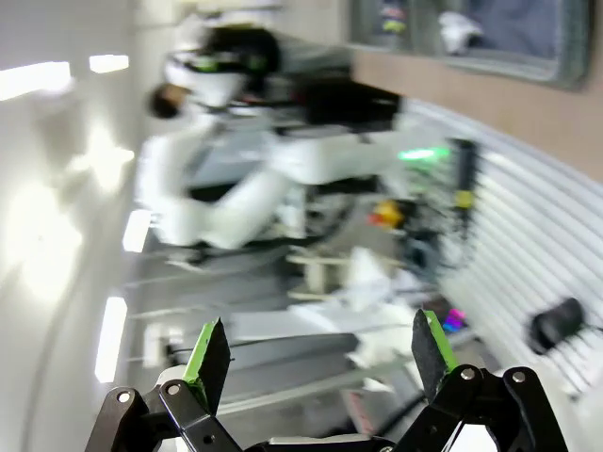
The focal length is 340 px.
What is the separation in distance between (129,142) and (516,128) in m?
4.63

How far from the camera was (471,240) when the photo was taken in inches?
30.29

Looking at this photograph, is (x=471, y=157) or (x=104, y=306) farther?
(x=104, y=306)

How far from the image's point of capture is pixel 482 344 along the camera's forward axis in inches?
29.80

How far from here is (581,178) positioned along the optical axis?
0.44 m

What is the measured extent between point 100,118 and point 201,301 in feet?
7.63

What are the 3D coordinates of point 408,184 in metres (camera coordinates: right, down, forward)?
(0.294, -0.134, 0.897)

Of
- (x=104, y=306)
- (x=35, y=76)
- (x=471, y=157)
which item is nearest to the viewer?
(x=471, y=157)

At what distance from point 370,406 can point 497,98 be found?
2.811 ft

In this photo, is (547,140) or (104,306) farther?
(104,306)

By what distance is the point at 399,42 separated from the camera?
549 millimetres

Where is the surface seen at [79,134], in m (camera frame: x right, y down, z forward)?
(-2.016, -0.911, 2.623)

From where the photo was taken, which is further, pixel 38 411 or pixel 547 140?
pixel 38 411

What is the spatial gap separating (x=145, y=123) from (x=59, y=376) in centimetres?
415.1

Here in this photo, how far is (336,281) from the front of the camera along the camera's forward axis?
9.235 feet

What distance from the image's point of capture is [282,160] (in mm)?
817

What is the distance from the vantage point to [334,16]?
289.9 centimetres

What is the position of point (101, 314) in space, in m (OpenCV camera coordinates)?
(-1.782, 0.732, 2.691)

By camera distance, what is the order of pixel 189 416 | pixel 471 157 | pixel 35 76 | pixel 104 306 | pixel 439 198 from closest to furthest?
pixel 189 416, pixel 471 157, pixel 439 198, pixel 35 76, pixel 104 306

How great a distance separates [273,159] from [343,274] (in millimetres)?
2019

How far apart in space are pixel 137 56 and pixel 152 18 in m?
0.65

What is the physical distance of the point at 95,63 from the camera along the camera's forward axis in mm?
2932

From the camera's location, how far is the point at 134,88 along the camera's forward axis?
4406 mm
